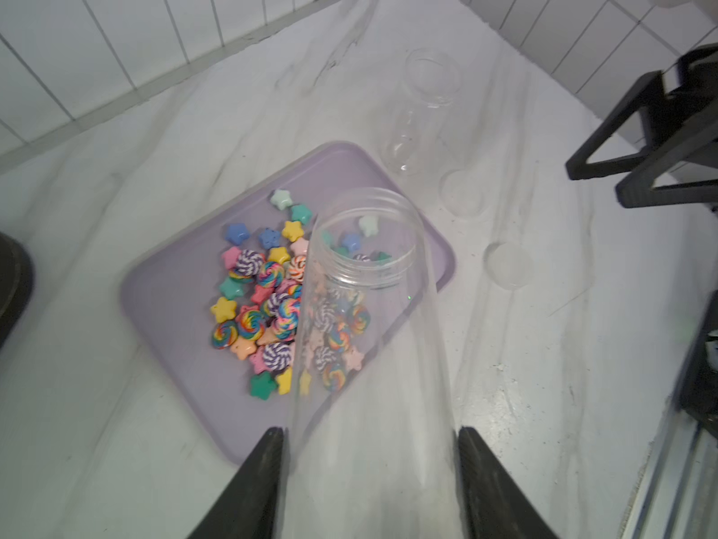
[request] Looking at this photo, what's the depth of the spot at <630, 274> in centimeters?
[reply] 41.1 cm or so.
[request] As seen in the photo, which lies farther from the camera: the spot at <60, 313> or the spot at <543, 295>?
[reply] The more distant is the spot at <543, 295>.
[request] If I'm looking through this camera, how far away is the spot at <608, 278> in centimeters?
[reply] Depth: 40.2 cm.
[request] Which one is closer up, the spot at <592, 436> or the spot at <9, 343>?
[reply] I'd say the spot at <9, 343>.
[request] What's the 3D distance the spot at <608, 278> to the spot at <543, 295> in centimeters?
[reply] Around 11.2 cm, point to point.
